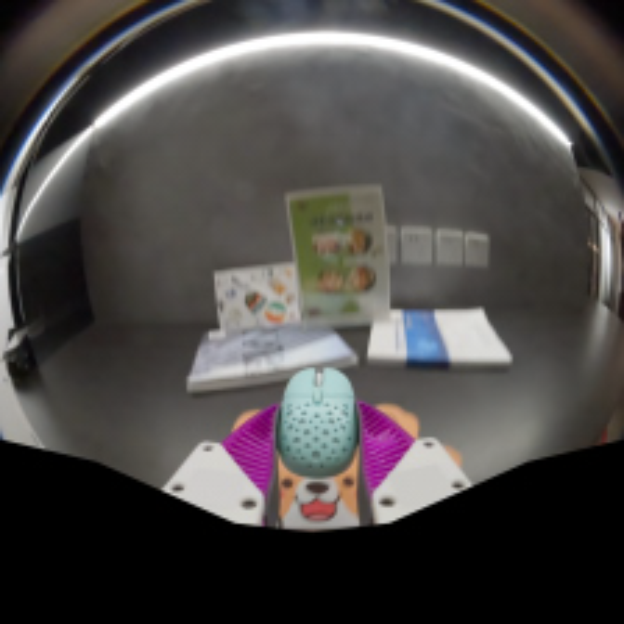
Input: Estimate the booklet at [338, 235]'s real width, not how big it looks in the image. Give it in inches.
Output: 8 inches, roughly.
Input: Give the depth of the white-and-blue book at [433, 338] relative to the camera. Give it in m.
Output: Close to 0.45 metres.
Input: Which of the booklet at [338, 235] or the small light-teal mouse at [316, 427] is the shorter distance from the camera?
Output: The small light-teal mouse is in front.
